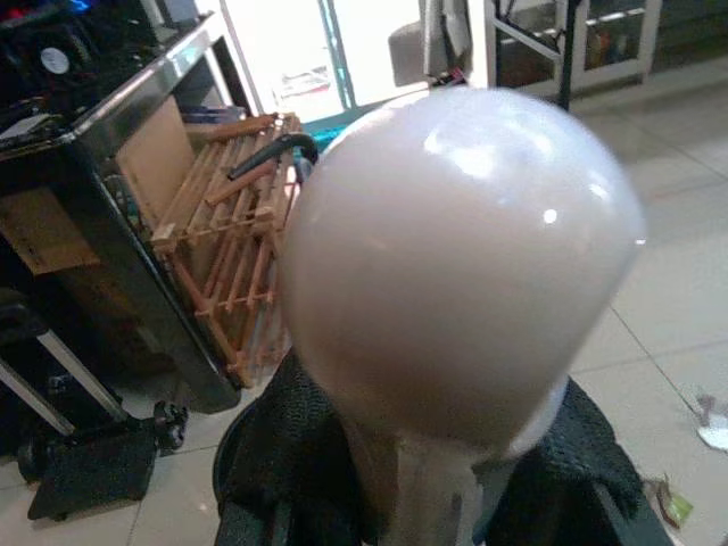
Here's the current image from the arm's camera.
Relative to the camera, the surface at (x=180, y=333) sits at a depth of 900 millimetres.
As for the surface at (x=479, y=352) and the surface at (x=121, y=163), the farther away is the surface at (x=121, y=163).
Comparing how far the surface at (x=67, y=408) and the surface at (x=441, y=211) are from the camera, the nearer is the surface at (x=441, y=211).
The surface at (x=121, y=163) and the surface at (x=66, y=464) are 624 millimetres apart.
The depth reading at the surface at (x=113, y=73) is 936 millimetres.
